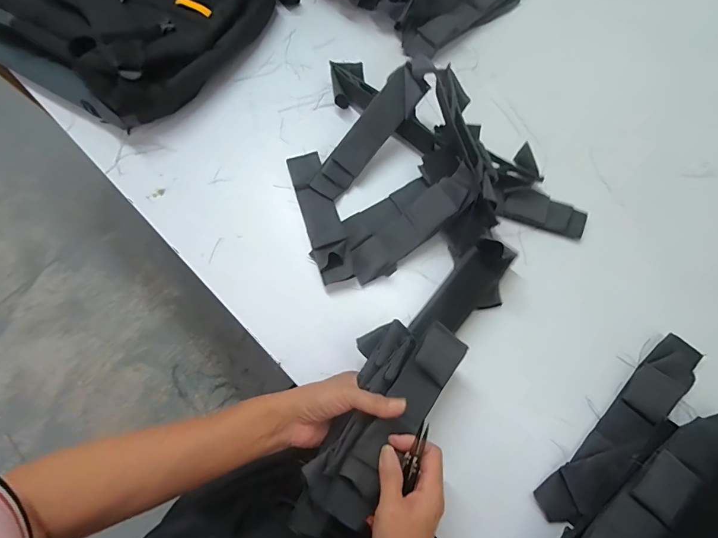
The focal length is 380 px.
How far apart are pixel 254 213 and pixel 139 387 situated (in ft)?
3.450

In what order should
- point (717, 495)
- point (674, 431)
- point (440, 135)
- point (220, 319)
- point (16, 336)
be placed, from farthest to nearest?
point (16, 336), point (220, 319), point (440, 135), point (674, 431), point (717, 495)

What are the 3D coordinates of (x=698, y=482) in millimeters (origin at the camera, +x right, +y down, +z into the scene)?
(310, 196, 324)

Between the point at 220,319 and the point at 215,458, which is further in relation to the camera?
the point at 220,319

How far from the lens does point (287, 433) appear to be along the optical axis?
339 millimetres

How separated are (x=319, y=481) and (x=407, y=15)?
64.7 cm

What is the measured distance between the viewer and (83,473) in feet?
0.936

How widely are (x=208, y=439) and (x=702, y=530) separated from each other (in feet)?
1.372

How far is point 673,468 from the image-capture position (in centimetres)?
33.1

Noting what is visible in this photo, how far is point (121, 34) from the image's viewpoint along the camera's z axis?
574 millimetres

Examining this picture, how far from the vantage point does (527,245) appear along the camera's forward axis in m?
0.494

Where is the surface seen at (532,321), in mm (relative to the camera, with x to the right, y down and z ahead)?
(219, 67, 467)

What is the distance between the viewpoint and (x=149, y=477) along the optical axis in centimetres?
29.2

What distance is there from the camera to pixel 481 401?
1.446 ft

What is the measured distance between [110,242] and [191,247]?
4.264ft

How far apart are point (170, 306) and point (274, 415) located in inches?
47.47

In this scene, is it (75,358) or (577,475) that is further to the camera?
(75,358)

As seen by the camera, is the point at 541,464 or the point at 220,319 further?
the point at 220,319

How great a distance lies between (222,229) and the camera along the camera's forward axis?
543mm

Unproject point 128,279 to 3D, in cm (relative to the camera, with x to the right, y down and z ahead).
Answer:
(-83.9, 4.4, 145.9)

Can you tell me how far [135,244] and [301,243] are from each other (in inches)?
49.08

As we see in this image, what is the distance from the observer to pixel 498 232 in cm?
49.1

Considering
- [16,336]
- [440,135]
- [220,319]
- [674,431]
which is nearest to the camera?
[674,431]
